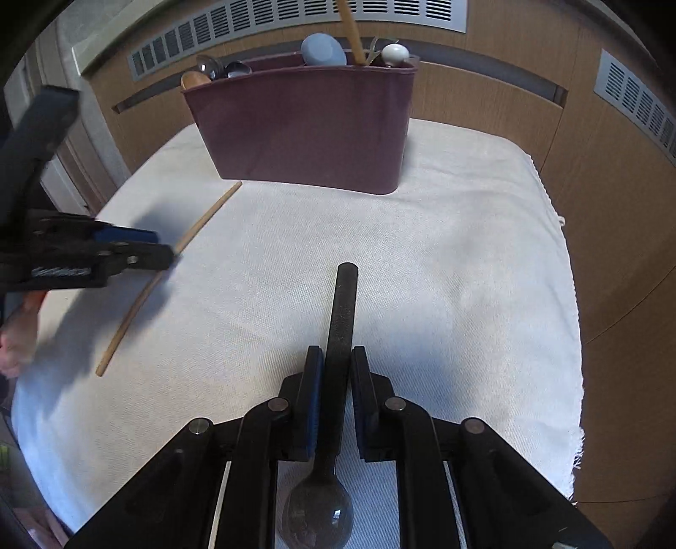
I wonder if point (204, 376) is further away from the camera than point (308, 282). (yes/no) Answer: No
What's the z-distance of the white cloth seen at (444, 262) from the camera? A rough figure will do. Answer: 15 centimeters
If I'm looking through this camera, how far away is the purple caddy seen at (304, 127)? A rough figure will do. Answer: 16 centimeters
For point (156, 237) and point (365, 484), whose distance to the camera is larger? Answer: Point (156, 237)
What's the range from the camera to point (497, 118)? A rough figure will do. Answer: 24 centimeters
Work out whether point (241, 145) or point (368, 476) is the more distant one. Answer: Point (241, 145)
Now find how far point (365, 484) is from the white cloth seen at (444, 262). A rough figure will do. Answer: 13 centimeters
